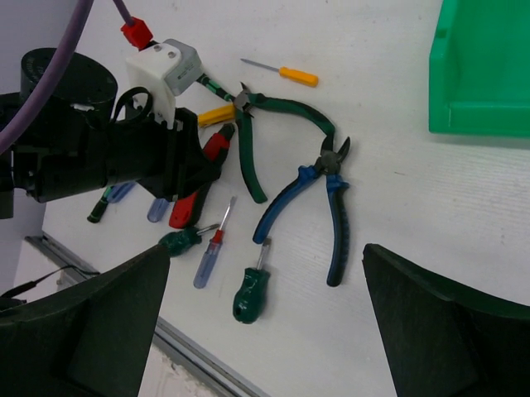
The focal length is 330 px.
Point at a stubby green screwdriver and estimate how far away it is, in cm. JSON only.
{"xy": [251, 297], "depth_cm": 35.3}
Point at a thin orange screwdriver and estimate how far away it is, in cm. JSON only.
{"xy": [302, 78], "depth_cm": 35.7}
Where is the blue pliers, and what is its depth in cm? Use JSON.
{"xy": [326, 165], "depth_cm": 32.6}
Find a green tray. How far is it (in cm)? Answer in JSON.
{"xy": [479, 61], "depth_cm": 26.9}
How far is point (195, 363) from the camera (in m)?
0.427
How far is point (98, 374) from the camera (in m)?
0.087
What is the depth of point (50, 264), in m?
0.648
